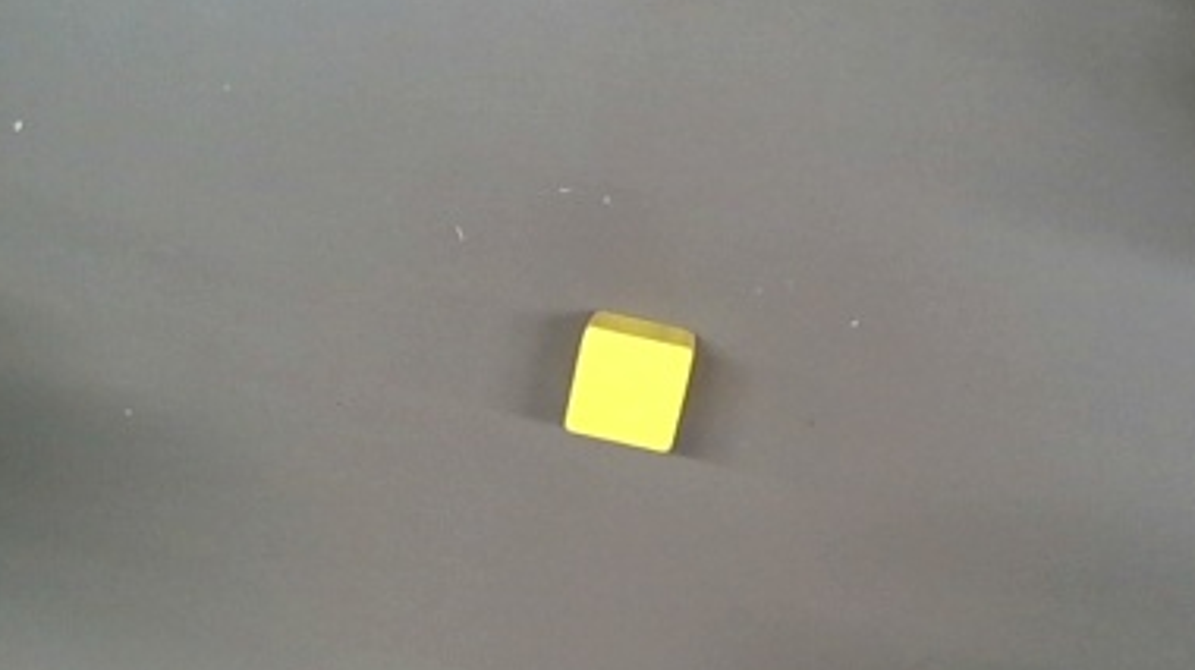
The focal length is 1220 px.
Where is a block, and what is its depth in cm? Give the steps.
Position in the image: (633, 366)
Endpoints: (616, 443), (644, 320)
Apparent size = √((644 - 616)² + (443 - 320)²) = 126 px
True size ≈ 5.8 cm
Distance = focal length × true size / apparent size = 1220 × 5.8 / 126 = 56.2 cm
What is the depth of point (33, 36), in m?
0.575
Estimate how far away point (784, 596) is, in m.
0.614
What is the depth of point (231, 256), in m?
0.592
